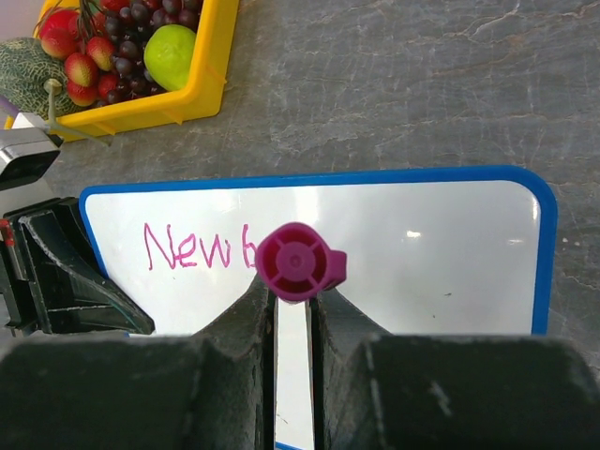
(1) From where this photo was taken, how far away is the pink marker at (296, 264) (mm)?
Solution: 84 mm.
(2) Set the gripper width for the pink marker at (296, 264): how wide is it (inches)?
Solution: 0.6 in.
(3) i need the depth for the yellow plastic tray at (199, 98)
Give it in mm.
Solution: 401 mm.
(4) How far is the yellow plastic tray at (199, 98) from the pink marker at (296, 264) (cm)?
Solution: 36.6 cm.
